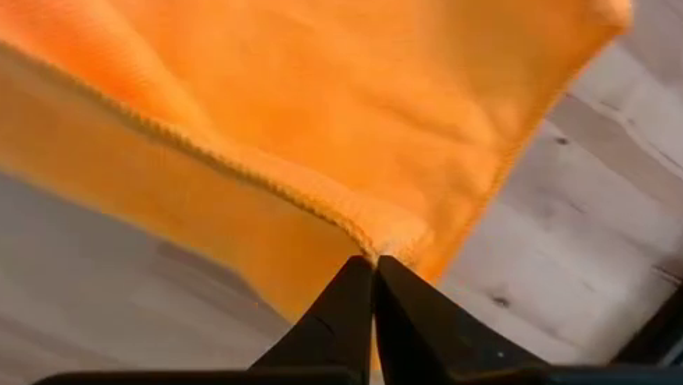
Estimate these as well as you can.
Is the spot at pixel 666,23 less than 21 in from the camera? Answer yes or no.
yes

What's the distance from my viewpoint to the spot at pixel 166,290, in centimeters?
22

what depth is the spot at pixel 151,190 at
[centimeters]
19

